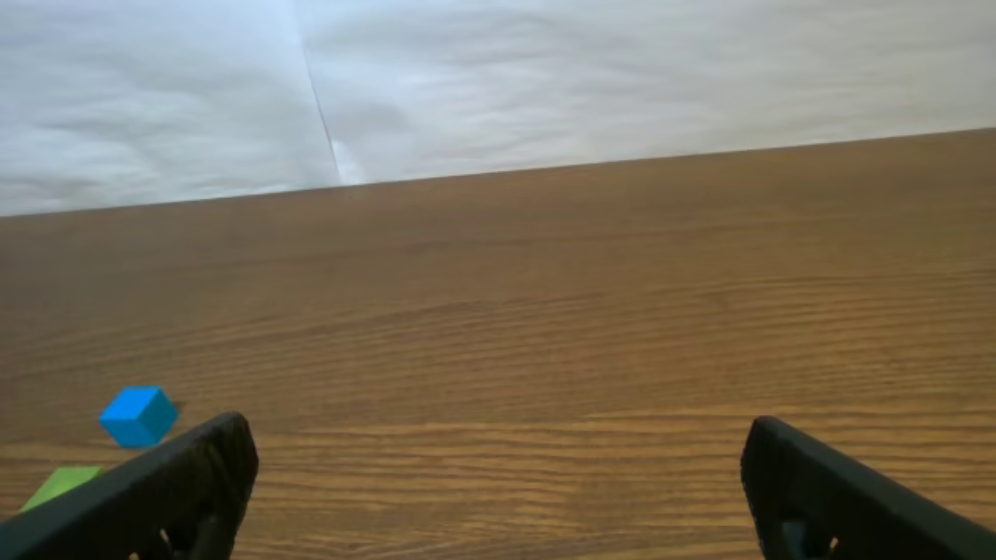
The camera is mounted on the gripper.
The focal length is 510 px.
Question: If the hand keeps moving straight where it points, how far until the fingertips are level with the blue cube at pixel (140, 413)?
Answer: 16.1 cm

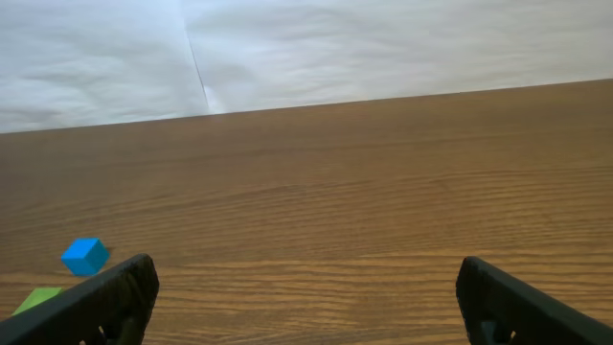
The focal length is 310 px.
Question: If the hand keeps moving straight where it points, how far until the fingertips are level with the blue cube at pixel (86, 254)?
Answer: 16.1 cm

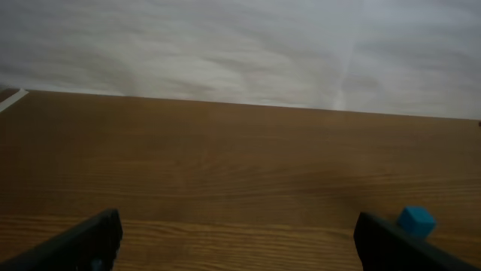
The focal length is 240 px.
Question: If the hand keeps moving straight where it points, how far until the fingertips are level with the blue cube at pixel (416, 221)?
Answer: 16.3 cm

